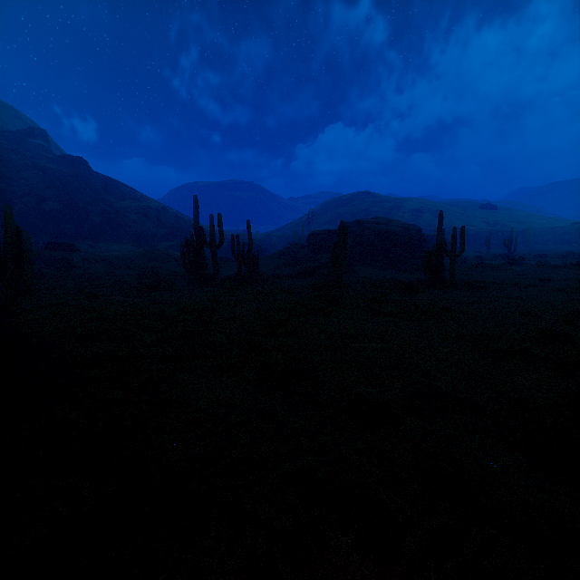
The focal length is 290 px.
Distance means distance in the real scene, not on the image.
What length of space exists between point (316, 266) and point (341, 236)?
6.84 m

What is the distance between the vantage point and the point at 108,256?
2786 cm

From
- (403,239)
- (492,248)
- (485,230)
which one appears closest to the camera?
(403,239)

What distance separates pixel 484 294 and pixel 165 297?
1448 cm

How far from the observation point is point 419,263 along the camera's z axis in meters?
24.1

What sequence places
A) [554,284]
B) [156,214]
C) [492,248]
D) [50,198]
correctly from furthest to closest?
[492,248], [156,214], [50,198], [554,284]

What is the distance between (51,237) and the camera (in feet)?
115

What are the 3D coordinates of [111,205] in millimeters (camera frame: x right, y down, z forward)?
(-27825, -13240, 45312)

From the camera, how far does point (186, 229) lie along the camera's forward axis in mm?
51562

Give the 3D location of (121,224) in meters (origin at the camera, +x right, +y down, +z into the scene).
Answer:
(-25.04, -9.78, 43.19)

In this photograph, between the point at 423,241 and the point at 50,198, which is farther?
the point at 50,198

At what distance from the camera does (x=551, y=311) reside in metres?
9.62

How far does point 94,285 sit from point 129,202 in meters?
37.9

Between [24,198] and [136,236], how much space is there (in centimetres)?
1333

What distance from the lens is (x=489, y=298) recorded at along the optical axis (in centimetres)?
1191

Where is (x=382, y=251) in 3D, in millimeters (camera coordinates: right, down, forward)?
(8408, -3486, 26250)

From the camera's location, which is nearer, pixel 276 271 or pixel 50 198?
pixel 276 271

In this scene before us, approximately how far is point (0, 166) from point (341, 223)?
5030cm

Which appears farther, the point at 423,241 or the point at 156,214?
the point at 156,214

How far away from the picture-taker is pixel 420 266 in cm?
2400

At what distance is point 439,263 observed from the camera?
1525 centimetres

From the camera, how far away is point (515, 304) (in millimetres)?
10719

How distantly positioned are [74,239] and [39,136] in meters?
34.6
